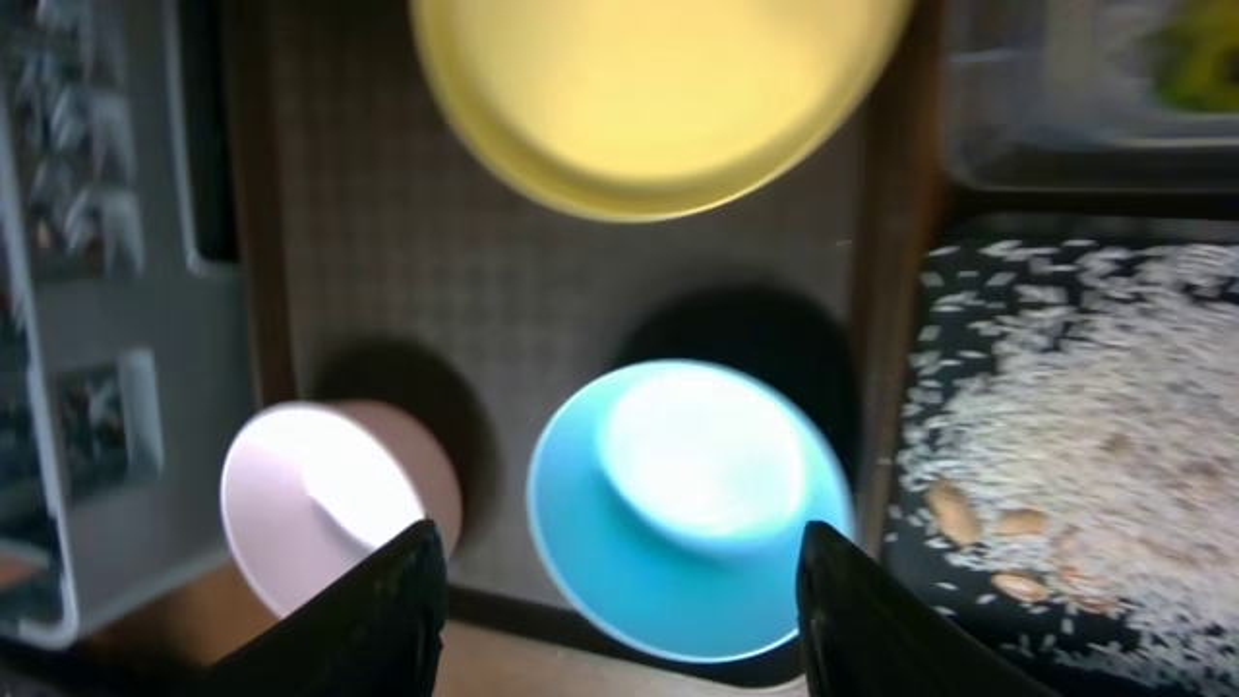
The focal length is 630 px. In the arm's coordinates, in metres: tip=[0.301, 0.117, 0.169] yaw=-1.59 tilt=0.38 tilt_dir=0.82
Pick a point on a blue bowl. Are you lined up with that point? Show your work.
Blue bowl: at (699, 608)
Where the gripper would land: (736, 358)
Offset right in the picture ≈ -0.008 m
Offset up in the picture ≈ -0.102 m
Picture right, in the arm's axes = (cos(yaw), sin(yaw)) = (cos(-1.59), sin(-1.59)) = (-0.019, -1.000)
Picture up, in the arm's axes = (-sin(yaw), cos(yaw)) = (1.000, -0.019)
Move = offset right · picture right + offset up · picture up = -0.008 · (-0.019, -1.000) + (-0.102) · (1.000, -0.019) = (-0.102, 0.010) m
Goal = tip + move = (0.301, 0.117) + (-0.102, 0.010) = (0.199, 0.127) m
Distance to move = √((-0.102)² + 0.010²) = 0.102 m
Lined up (within 0.02 m)? 0.102 ≥ 0.02, so no
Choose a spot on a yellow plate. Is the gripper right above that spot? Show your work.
Yellow plate: at (639, 107)
Where the gripper would land: (736, 358)
Offset right in the picture ≈ -0.042 m
Offset up in the picture ≈ 0.100 m
Picture right, in the arm's axes = (cos(yaw), sin(yaw)) = (cos(-1.59), sin(-1.59)) = (-0.019, -1.000)
Picture up, in the arm's axes = (-sin(yaw), cos(yaw)) = (1.000, -0.019)
Move = offset right · picture right + offset up · picture up = -0.042 · (-0.019, -1.000) + 0.100 · (1.000, -0.019) = (0.101, 0.040) m
Goal = tip + move = (0.301, 0.117) + (0.101, 0.040) = (0.402, 0.157) m
Distance to move = √(0.101² + 0.040²) = 0.109 m
Lined up (within 0.02 m)? 0.109 ≥ 0.02, so no
